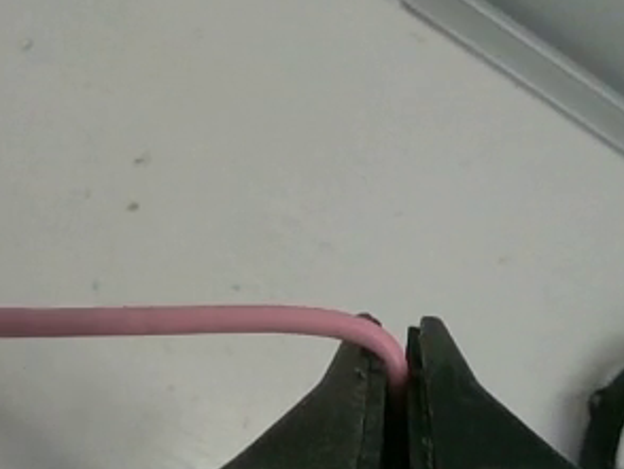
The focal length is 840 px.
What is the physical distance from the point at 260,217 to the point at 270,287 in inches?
1.61

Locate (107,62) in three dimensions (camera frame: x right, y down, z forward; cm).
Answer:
(-11.5, -9.8, 48.4)

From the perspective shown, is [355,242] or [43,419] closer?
[43,419]

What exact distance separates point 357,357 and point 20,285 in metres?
0.358

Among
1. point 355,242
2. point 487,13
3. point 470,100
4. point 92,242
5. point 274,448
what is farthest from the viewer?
point 487,13

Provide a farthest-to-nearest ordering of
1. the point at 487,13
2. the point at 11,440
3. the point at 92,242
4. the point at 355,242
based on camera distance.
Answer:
the point at 487,13
the point at 355,242
the point at 92,242
the point at 11,440

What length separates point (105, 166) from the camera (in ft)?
1.538

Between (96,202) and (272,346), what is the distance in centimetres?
12.2

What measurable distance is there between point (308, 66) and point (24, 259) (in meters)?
0.198

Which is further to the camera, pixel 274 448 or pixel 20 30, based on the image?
pixel 20 30

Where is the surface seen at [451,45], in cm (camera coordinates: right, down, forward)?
(9.3, -12.6, 54.9)

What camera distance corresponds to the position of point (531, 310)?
0.511 m

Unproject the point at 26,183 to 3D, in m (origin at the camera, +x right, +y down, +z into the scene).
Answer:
(-0.149, -0.027, 0.456)

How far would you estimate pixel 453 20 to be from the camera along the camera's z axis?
566mm

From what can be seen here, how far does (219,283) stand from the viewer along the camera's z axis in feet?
1.533

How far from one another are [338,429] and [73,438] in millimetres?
368

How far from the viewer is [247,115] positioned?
49.6 centimetres

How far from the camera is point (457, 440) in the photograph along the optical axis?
8.7 cm

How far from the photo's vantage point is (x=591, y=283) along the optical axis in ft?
1.726

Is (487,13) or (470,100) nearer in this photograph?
(470,100)

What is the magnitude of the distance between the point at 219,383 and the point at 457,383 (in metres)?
0.359

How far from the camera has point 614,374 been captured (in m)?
0.513

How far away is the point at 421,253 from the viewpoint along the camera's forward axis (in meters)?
0.502
